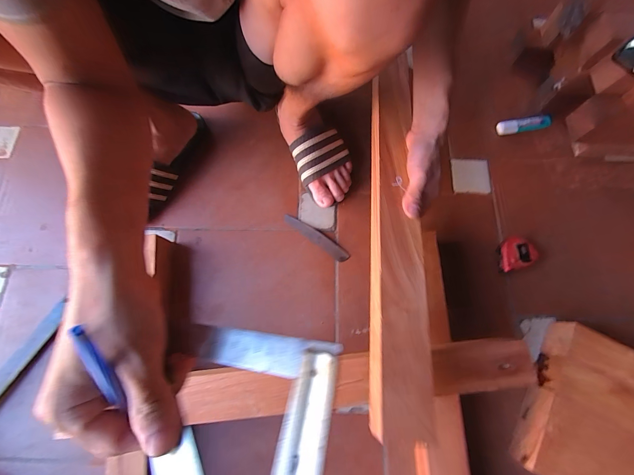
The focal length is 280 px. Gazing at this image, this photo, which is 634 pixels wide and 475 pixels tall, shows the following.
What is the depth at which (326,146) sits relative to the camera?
1.692 ft

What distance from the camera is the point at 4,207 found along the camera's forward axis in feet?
1.812

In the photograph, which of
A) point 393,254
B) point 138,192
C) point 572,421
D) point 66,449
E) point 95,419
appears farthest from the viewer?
point 66,449

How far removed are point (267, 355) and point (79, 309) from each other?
0.124 metres

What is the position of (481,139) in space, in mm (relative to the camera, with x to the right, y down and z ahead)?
(354, -210, 597)

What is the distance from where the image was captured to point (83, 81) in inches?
10.28

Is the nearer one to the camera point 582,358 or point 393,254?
point 393,254

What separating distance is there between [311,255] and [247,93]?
28.9 cm

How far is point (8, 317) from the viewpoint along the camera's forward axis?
486 mm

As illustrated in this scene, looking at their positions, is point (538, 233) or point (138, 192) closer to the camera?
point (138, 192)

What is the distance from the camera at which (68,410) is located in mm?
167

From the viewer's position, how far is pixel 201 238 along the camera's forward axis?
527 mm

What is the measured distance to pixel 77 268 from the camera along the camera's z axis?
190 mm

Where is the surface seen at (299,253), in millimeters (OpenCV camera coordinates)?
(-32, 30, 526)

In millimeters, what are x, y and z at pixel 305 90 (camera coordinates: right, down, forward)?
(-15, -188, 357)

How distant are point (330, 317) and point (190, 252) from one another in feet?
0.910

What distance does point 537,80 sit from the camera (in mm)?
571

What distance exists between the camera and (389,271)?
338 millimetres

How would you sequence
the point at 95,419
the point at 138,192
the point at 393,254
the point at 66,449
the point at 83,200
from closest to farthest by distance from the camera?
1. the point at 95,419
2. the point at 83,200
3. the point at 138,192
4. the point at 393,254
5. the point at 66,449

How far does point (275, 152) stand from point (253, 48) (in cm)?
27.0

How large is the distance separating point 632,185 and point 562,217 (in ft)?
0.482

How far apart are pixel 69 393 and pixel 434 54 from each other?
1.610 feet

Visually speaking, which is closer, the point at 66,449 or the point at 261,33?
the point at 261,33
